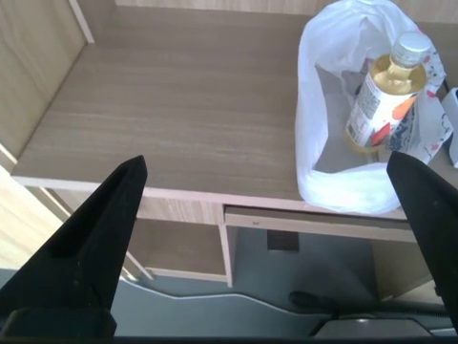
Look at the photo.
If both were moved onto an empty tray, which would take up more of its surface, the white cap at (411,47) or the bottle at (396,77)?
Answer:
The bottle.
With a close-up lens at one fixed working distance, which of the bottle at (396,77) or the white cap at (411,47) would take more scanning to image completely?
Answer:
The bottle.
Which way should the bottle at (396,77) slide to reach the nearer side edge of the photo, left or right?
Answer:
Right.
